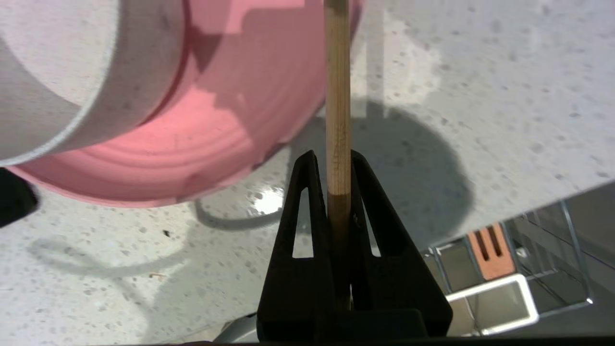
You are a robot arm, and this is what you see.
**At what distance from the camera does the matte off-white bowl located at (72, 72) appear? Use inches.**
6.0

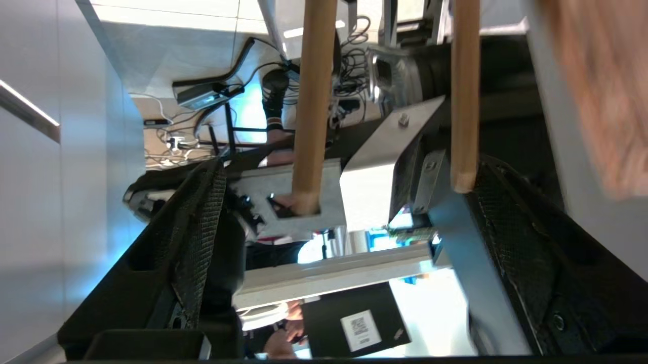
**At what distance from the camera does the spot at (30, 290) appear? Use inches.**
17.6

